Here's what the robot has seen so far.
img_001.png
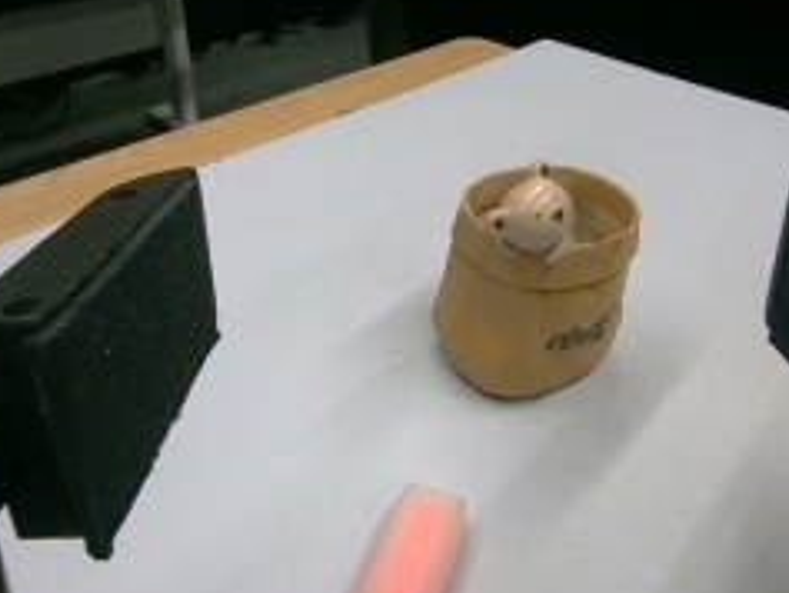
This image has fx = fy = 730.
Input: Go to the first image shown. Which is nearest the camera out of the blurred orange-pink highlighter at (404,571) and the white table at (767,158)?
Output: The blurred orange-pink highlighter
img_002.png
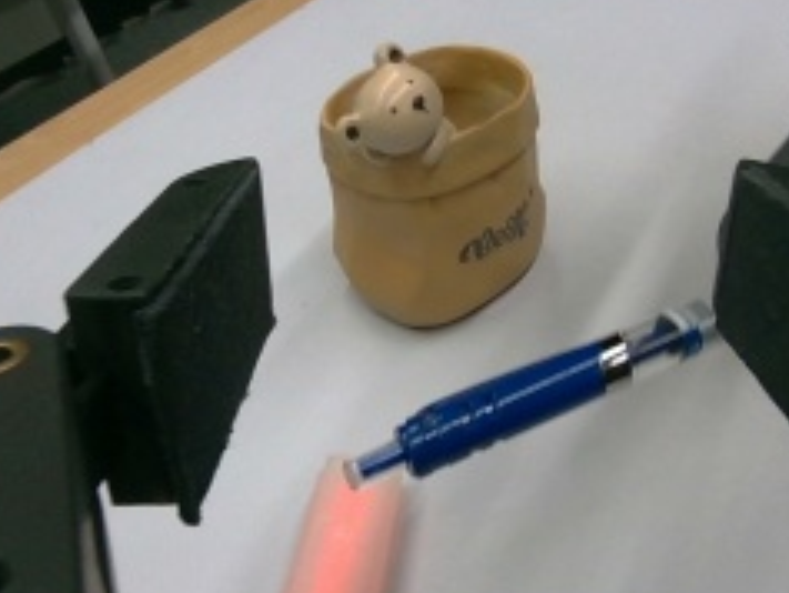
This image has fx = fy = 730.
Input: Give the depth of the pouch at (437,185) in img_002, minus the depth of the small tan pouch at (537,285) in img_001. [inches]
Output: -1.8 inches
